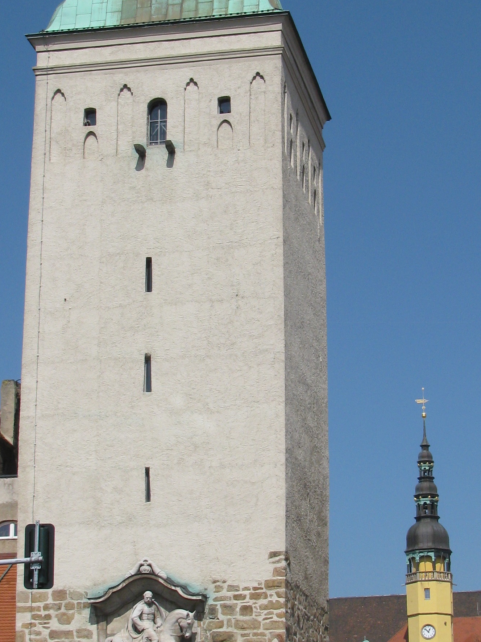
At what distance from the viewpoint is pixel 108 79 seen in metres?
30.2

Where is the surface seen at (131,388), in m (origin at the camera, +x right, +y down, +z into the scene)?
(-2.13, 1.30, 28.40)

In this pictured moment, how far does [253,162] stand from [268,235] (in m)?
1.58

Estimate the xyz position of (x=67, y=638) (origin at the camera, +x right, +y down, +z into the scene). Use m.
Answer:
(-3.20, 5.86, 27.13)

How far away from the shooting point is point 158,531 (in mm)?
27455

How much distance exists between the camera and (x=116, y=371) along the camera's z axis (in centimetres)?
2856

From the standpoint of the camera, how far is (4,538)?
112 ft

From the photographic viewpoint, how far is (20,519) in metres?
28.5

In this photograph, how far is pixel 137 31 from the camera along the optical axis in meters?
30.2

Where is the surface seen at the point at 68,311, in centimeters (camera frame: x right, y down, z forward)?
(-343, -19, 2915)

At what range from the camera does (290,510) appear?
27.7m

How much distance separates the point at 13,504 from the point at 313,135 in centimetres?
1108

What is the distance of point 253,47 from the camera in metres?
29.8

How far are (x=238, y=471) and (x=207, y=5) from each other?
9.85 m

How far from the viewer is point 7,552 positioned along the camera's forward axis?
111 ft

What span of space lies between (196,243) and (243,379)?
116 inches

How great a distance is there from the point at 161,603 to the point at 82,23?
1222cm

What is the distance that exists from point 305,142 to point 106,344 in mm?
6990
